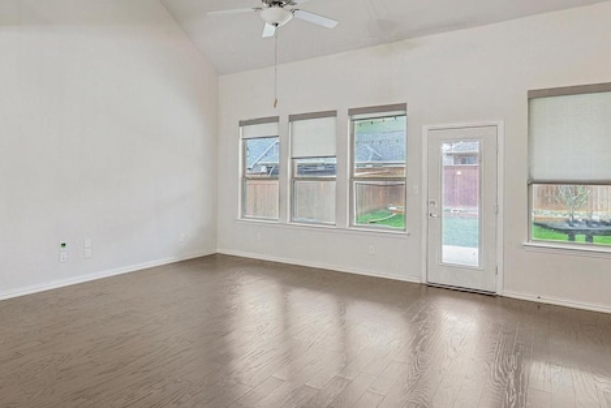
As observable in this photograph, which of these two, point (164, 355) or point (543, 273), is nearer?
point (164, 355)

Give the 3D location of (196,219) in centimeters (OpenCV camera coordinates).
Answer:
(-190, 26, 694)

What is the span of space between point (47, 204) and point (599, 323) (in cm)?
611

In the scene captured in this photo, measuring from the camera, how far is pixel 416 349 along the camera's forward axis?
3378mm

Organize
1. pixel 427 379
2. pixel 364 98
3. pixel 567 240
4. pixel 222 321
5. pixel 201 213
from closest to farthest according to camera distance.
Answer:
pixel 427 379 < pixel 222 321 < pixel 567 240 < pixel 364 98 < pixel 201 213

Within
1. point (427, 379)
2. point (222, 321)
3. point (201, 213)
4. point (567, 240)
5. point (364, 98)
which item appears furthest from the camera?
point (201, 213)

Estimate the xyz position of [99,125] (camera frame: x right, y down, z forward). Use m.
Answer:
(-2.79, -1.06, 5.32)

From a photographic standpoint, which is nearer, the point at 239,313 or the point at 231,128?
the point at 239,313

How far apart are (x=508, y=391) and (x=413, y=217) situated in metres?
2.97

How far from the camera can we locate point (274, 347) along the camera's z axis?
336cm

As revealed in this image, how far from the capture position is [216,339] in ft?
11.5

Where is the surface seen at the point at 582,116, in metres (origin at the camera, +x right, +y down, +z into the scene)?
(3.00, -0.96, 4.54)

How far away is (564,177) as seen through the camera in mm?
4646

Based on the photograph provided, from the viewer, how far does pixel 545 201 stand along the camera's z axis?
189 inches

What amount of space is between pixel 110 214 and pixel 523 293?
17.5 feet

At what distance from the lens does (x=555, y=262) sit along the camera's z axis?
4715 millimetres

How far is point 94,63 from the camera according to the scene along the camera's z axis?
5.20 meters

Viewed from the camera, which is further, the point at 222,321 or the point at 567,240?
the point at 567,240

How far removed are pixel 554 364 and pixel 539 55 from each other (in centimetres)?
333

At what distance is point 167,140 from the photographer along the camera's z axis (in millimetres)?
6311

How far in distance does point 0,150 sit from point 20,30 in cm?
140

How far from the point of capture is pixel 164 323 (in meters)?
3.84

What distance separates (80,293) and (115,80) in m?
2.89
